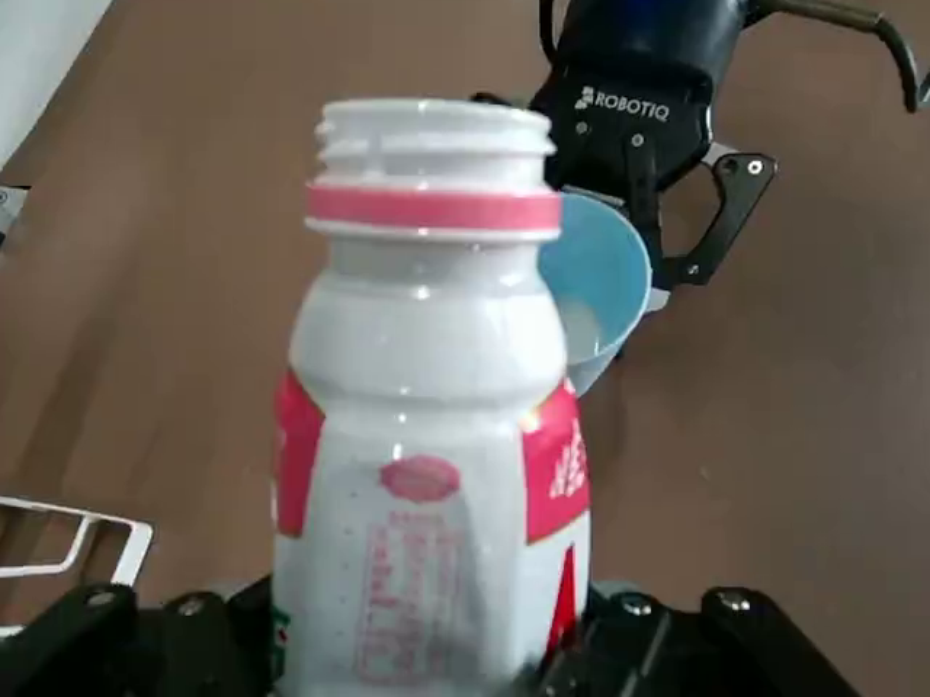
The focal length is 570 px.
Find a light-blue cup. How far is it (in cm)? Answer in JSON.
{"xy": [596, 269], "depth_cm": 25.0}
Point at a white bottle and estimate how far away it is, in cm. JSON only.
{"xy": [430, 507], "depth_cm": 7.8}
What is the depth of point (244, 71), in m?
0.392
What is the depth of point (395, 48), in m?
0.394
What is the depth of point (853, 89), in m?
0.360
